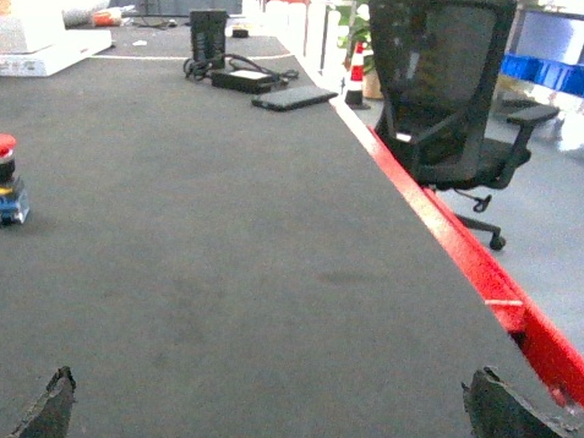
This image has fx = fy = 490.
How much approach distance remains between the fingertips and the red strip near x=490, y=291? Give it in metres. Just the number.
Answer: 0.265
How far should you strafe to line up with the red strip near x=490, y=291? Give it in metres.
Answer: right by 0.205
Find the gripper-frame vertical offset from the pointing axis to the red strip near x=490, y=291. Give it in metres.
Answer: down by 0.145
